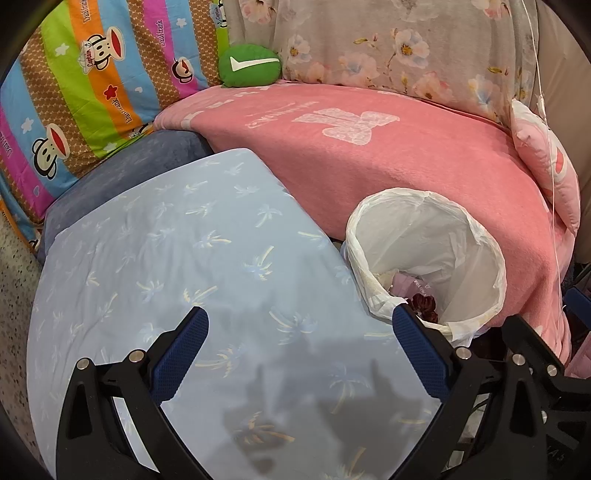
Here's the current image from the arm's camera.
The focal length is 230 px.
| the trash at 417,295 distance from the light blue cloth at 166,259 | 444 mm |
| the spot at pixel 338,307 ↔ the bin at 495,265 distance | 251 mm |
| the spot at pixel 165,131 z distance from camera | 788 mm |
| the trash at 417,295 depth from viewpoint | 391 mm |
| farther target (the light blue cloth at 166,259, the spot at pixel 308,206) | The spot at pixel 308,206 |
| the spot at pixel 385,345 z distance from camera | 204 mm |
